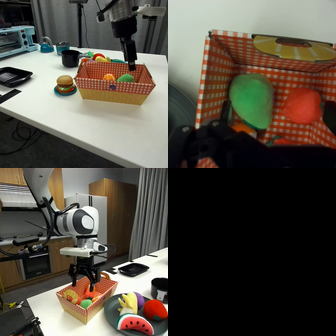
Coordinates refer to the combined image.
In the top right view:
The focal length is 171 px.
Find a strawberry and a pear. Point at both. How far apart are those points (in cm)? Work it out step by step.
Strawberry: at (304, 106), depth ≈ 22.1 cm
Pear: at (251, 98), depth ≈ 21.7 cm
Offset across the image ≈ 6.9 cm
Depth offset = 22.1 − 21.7 = 0.4 cm
Distance = √(offset across the image² + depth offset²) = √(6.9² + 0.4²) = 6.9 cm
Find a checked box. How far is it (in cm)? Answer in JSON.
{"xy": [217, 88], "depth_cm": 21.8}
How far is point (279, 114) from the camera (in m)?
0.272
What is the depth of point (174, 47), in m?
0.284
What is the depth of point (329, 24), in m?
0.273
